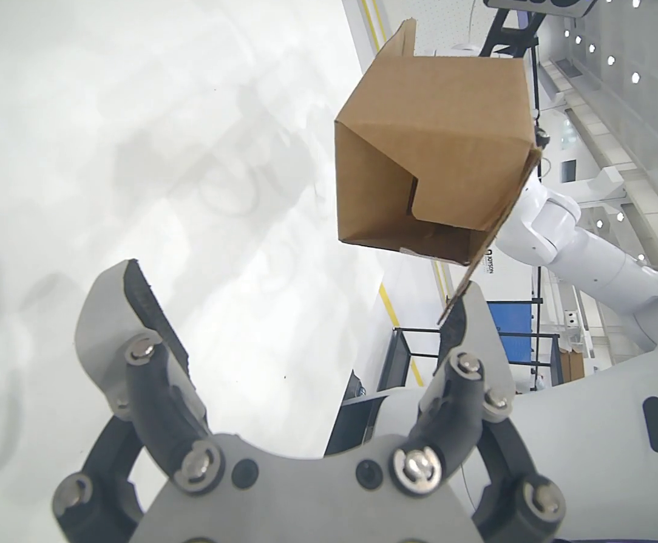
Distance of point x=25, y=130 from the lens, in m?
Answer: Maybe 0.145 m.
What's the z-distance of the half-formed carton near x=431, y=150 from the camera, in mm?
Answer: 120 mm from the camera.
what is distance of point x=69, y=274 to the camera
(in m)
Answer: Looks like 0.164 m.
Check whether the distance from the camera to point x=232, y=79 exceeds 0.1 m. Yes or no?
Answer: yes
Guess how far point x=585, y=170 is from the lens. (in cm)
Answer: About 503.0 cm.
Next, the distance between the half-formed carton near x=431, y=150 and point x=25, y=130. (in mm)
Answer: The distance is about 221 mm.
